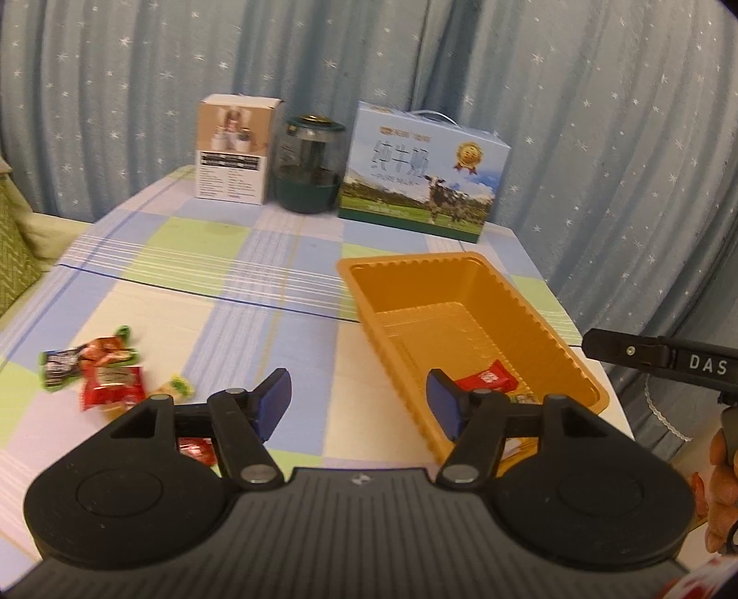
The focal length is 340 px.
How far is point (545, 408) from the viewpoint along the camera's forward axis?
83 millimetres

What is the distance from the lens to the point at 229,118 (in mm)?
499

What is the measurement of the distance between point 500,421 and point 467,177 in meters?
0.560

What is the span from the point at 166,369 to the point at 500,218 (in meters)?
0.792

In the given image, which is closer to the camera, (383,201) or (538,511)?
(538,511)

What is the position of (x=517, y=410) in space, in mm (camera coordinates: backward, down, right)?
(-88, 34, 46)

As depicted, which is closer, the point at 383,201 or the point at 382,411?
the point at 382,411

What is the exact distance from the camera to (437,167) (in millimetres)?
556

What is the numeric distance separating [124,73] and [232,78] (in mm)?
317

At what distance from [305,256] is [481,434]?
0.440 meters

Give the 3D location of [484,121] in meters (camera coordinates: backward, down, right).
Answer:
(-0.682, -0.389, 0.282)

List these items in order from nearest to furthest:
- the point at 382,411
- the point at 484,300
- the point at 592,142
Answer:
the point at 382,411 < the point at 484,300 < the point at 592,142

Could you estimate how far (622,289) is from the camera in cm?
92.4

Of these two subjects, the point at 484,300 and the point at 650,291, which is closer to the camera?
the point at 484,300

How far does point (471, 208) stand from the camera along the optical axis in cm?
60.0

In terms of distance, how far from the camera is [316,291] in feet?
1.430

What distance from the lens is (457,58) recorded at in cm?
62.2

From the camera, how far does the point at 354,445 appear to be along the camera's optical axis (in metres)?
0.279

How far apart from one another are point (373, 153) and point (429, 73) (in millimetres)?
260

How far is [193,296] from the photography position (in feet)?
1.247

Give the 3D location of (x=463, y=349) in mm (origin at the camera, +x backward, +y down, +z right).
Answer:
(-399, 69, 124)

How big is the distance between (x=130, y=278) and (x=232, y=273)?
0.468 ft

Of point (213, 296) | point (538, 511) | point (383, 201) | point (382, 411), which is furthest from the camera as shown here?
point (383, 201)
